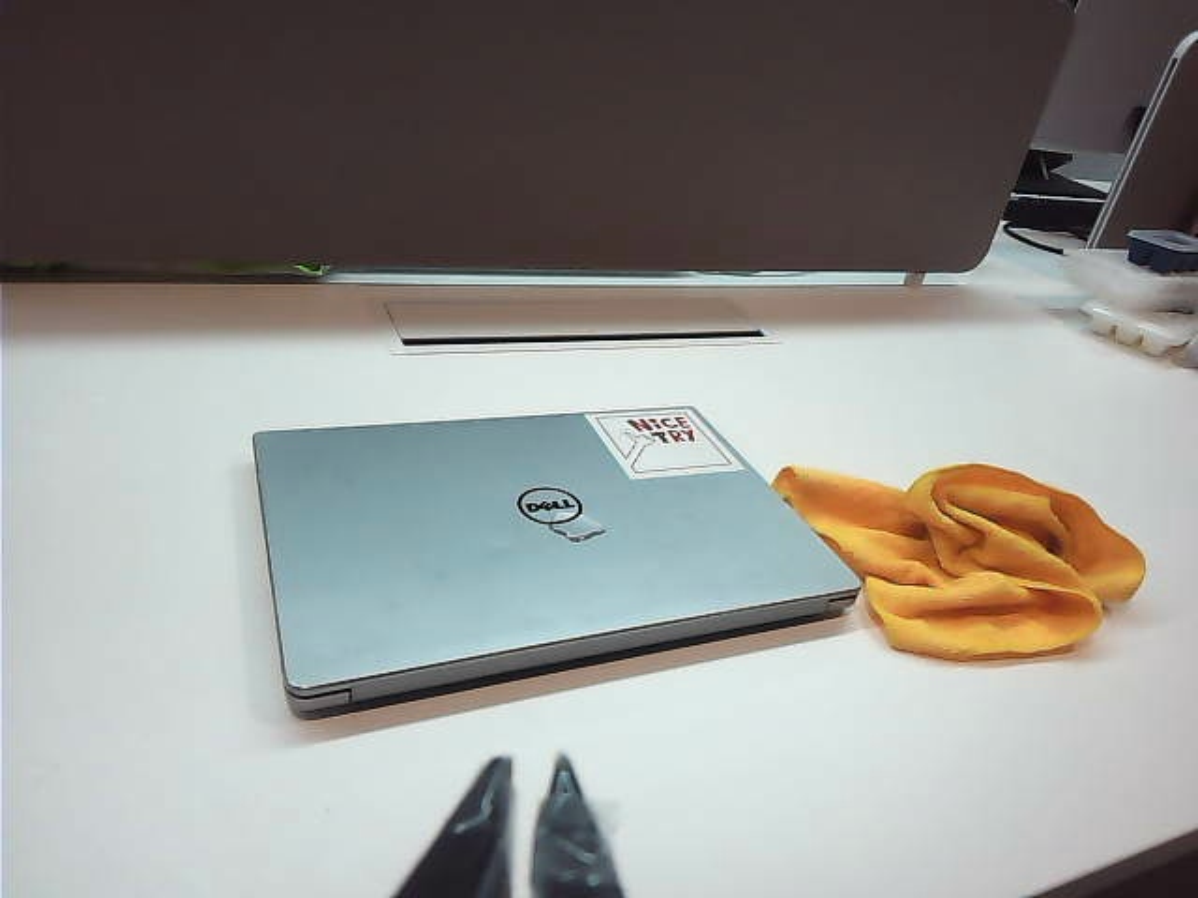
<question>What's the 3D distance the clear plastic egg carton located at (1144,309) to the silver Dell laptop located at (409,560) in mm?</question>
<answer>946</answer>
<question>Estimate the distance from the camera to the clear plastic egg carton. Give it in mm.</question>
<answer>1008</answer>
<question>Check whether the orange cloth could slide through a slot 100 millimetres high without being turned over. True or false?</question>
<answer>true</answer>
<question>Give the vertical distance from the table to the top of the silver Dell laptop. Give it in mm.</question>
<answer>22</answer>
